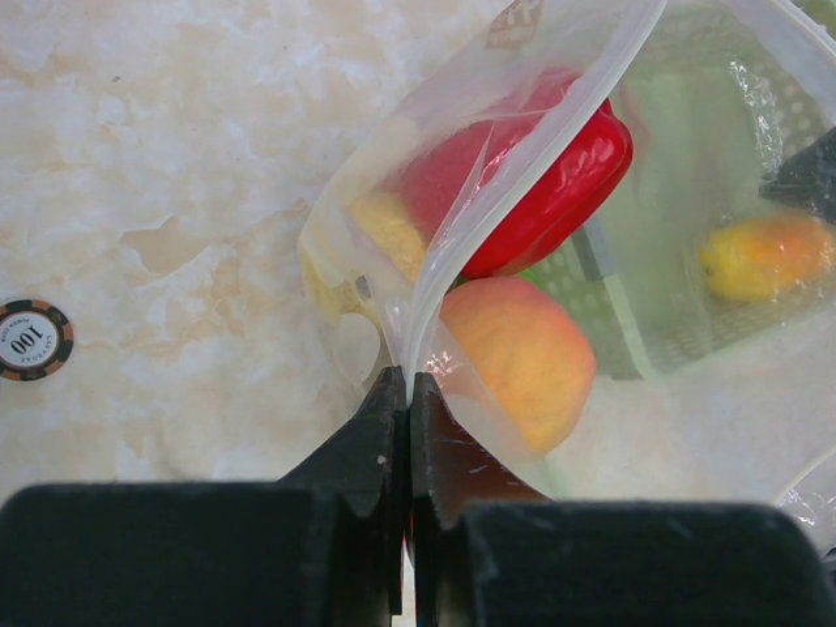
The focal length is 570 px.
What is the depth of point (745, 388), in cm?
42.9
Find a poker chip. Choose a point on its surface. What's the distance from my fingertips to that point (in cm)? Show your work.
Where the fingertips would meet: pixel (406, 387), depth ~ 14.9 cm
Poker chip: pixel (25, 333), depth ~ 27.1 cm
Forward = object depth - fingertip depth = 27.1 - 14.9 = 12.2 cm
Right of the fingertips ~ -18.4 cm
Down from the fingertips ~ -1.0 cm
Distance = sqrt(forward**2 + right**2 + down**2) = sqrt(12.2**2 + (-18.4)**2 + (-1.0)**2) = 22.1 cm
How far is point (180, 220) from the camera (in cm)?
30.7
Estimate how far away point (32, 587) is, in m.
0.031
